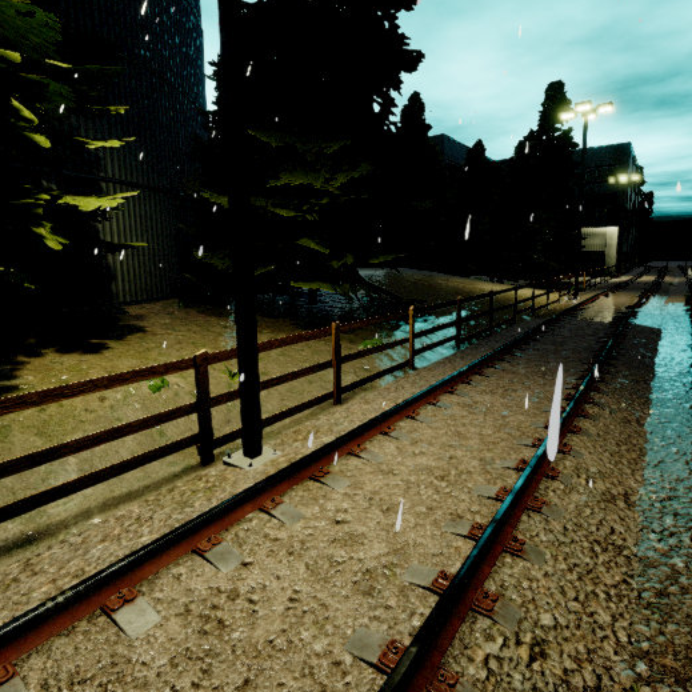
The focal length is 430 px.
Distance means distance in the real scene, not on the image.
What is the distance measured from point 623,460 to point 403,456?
2629 mm

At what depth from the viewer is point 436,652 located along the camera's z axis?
262 centimetres

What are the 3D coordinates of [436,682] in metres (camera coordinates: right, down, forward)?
(0.51, 1.83, 2.45)

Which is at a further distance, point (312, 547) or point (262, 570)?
point (312, 547)

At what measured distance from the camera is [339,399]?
7461 millimetres

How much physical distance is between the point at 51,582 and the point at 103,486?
1648 mm

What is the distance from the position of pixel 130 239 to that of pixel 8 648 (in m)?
10.2

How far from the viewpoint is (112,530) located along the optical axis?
4.18 meters

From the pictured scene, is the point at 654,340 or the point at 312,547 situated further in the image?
the point at 654,340

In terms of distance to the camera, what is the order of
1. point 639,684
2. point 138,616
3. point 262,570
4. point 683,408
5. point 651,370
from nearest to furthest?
point 639,684
point 138,616
point 262,570
point 683,408
point 651,370

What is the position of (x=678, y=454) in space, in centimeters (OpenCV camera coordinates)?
(406, 131, 506)

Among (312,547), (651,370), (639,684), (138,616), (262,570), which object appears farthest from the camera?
(651,370)

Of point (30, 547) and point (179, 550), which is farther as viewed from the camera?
point (30, 547)

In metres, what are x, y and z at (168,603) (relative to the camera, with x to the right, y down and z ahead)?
(-1.22, 1.78, 3.20)

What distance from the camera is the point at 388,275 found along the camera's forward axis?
24.6 m

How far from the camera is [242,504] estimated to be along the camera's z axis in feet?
13.5

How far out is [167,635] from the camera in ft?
9.68

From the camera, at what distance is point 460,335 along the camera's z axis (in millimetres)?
11394

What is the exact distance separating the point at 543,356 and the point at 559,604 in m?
7.70

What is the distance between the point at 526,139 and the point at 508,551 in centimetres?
3398

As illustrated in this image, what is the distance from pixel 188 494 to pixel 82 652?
6.15 feet

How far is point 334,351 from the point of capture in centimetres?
723

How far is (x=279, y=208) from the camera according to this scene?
1095 centimetres
